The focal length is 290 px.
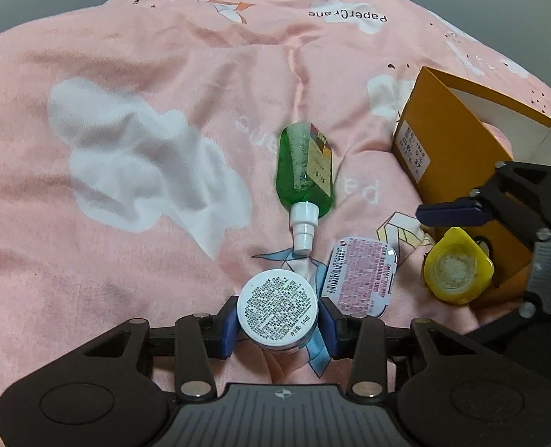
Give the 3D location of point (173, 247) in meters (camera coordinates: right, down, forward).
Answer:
(-0.053, 0.012, 0.145)

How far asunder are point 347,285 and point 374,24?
57.1 centimetres

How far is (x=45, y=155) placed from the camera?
10.5 cm

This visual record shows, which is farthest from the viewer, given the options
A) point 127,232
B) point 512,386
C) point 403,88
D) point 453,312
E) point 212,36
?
point 403,88

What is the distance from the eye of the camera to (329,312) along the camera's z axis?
12.2 centimetres

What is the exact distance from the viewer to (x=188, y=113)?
190 mm

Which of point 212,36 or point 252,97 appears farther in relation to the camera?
point 212,36

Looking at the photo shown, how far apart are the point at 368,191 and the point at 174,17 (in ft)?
0.879

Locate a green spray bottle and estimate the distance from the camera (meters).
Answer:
[307,164], 0.226 meters

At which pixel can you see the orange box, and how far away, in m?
(458, 156), 0.211 m

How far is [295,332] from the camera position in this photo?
0.124 meters

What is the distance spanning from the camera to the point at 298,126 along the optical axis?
24.7 centimetres

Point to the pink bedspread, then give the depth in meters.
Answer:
[124,267], 0.115 meters

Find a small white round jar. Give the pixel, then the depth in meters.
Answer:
[277,311], 0.129 meters

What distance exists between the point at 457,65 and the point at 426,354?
694 mm

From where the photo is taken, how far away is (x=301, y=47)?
33.4 centimetres

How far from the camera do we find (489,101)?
0.876ft

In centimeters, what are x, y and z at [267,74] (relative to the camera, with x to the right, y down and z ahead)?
(-0.9, -15.6, 27.8)

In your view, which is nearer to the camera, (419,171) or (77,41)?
(77,41)

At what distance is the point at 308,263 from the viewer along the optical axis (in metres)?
0.220

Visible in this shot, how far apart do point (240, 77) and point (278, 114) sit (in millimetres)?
50

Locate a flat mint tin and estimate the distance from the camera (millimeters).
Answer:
[359, 277], 195 millimeters
